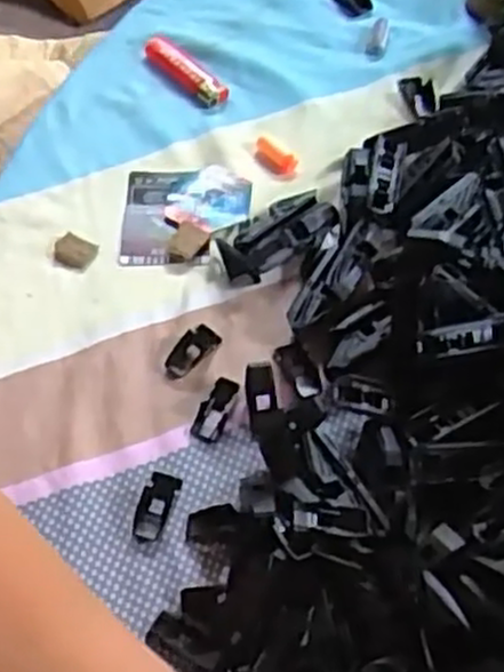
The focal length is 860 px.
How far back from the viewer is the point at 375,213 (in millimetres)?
593

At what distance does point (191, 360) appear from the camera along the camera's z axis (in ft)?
1.78

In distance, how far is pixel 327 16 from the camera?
2.424ft

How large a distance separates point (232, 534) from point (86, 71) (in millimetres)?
403

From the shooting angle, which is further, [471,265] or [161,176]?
[161,176]

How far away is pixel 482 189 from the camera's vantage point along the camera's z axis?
2.025 feet

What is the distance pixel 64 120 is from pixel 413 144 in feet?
0.87

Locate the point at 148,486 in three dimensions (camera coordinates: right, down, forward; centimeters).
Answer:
(-6.1, 8.8, 49.9)

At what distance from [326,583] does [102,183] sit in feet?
1.08

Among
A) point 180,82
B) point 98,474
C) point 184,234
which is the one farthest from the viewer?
point 180,82

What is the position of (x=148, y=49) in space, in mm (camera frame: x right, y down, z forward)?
(-85, -231, 695)

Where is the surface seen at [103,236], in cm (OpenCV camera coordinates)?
(-10.4, -6.9, 59.2)

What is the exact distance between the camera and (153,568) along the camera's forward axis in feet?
1.56

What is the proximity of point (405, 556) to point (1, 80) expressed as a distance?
117.5 centimetres

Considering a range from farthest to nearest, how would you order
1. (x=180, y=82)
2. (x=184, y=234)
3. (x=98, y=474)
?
(x=180, y=82) > (x=184, y=234) > (x=98, y=474)

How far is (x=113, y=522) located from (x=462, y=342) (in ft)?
0.74

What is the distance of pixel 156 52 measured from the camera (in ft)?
2.27

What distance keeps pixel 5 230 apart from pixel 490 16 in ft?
1.43

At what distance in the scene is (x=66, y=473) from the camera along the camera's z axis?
49.3 centimetres

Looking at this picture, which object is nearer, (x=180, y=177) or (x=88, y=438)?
(x=88, y=438)

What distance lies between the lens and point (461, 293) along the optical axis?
1.667 ft

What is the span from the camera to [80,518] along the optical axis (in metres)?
0.48

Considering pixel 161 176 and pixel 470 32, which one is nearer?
pixel 161 176
